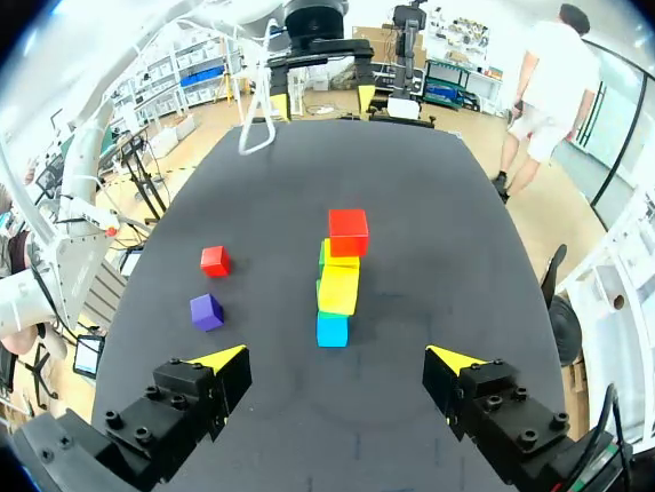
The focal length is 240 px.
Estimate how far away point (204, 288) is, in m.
0.28
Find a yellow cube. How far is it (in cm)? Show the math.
Location: (340, 282)
Endpoints: (335, 313), (340, 267)
Span in the image = √((340 − 335)² + (313 − 267)²) = 46 px
True span ≈ 3.8 cm
Depth = focal length × true span / span in the image = 240 × 3.8 / 46 = 19.8 cm
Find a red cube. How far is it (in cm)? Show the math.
Location: (346, 224)
Endpoints: (349, 209), (349, 255)
Span in the image = 255 − 209 = 46 px
True span ≈ 3.9 cm
Depth = focal length × true span / span in the image = 240 × 3.9 / 46 = 20.3 cm
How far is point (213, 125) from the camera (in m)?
2.44
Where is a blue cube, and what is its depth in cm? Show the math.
Location: (332, 327)
Endpoints: (317, 329), (348, 329)
Span in the image = 348 − 317 = 31 px
True span ≈ 3.1 cm
Depth = focal length × true span / span in the image = 240 × 3.1 / 31 = 24.0 cm
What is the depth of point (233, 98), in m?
3.01
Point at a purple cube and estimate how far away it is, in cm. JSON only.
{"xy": [207, 314], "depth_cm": 23.3}
